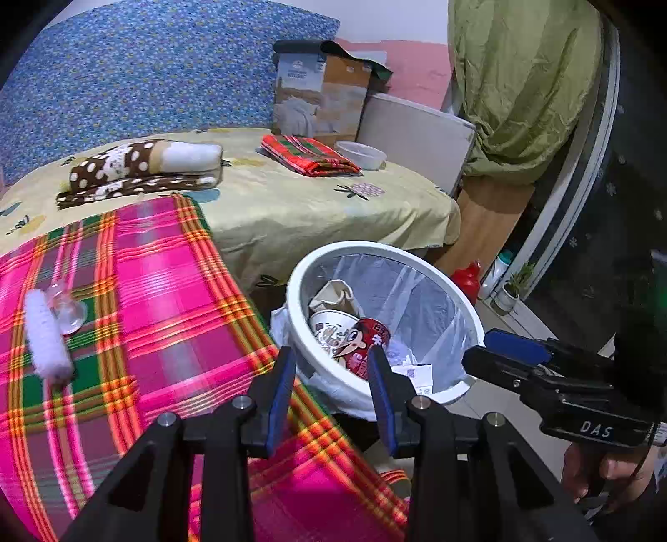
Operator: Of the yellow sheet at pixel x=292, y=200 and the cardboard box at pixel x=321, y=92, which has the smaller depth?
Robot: The yellow sheet
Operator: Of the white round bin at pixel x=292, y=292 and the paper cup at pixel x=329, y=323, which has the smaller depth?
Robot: The white round bin
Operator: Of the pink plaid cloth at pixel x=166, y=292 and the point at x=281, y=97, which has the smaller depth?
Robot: The pink plaid cloth at pixel x=166, y=292
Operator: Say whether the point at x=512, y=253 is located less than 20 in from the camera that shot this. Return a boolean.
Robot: False
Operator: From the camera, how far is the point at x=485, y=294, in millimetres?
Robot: About 985 mm
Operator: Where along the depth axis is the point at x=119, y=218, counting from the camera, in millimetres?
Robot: About 274 mm
